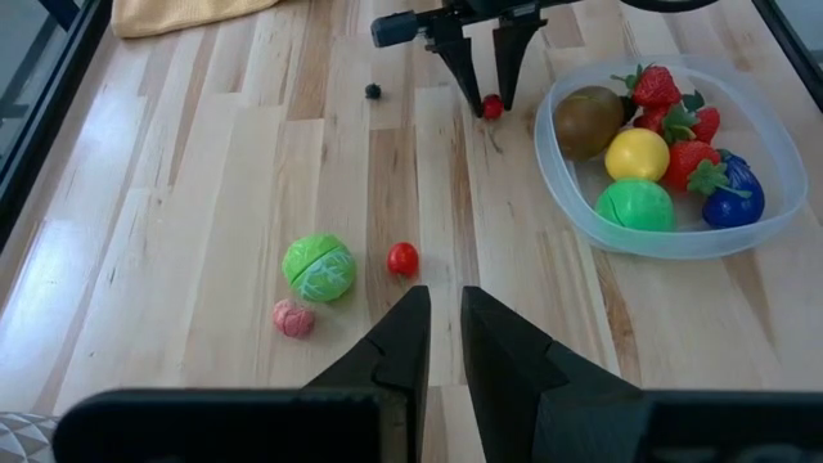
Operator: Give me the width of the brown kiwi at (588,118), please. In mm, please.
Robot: Around 52 mm across.
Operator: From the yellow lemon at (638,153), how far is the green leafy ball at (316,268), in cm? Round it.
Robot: My estimate is 25 cm.
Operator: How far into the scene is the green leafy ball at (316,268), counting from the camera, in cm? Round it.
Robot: 28 cm from the camera.
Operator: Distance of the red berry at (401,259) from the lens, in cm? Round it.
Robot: Looks like 30 cm.
